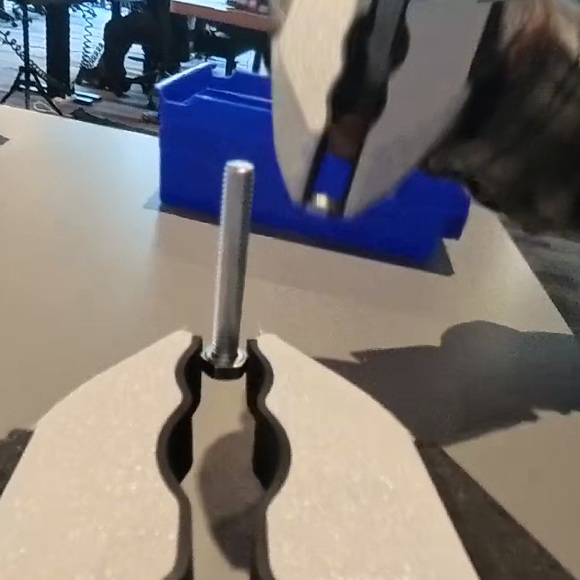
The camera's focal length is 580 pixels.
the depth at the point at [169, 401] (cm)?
It's roughly 9.8cm from the lens.
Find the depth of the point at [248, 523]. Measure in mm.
The camera is 239mm from the point at [248, 523].
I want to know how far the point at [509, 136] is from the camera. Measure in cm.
Close to 32.8cm.
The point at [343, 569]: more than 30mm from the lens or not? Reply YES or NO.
YES
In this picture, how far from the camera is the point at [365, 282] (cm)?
It's 50.8cm away.
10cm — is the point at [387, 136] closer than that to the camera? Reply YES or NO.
NO
